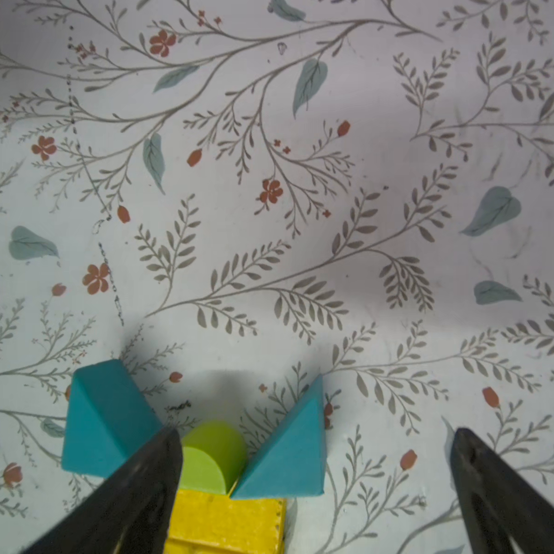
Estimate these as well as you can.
Is the separation between the lime-green half-round block at [214, 447] and the tool tip below 4 cm? Format: JSON
=> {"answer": false}
Are my finger tips less than 20 cm off from the teal block at [112, 422]? Format: JSON
=> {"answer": true}
